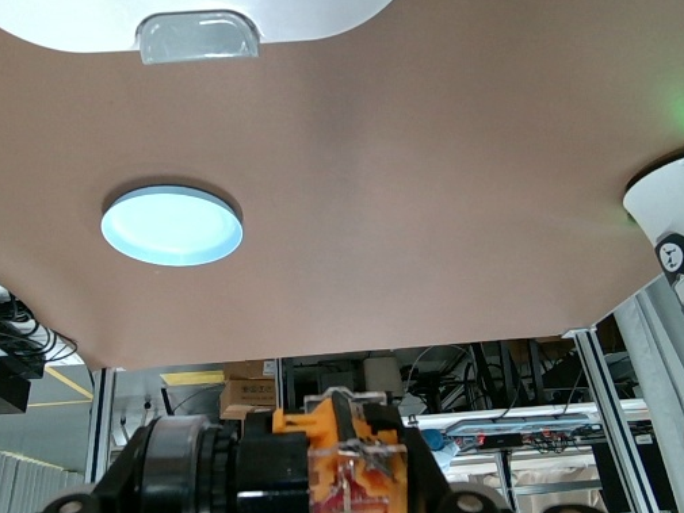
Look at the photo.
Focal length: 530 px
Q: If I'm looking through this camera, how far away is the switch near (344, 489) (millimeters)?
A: 127 mm, roughly.
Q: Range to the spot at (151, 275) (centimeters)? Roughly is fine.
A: That's 83 cm.
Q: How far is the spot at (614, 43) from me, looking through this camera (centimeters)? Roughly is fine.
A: Estimated at 51 cm.
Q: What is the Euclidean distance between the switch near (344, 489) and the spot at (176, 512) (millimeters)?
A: It comes to 40 mm.
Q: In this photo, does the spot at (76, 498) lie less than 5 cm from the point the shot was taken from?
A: no
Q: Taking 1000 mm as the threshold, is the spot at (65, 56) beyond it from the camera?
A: no
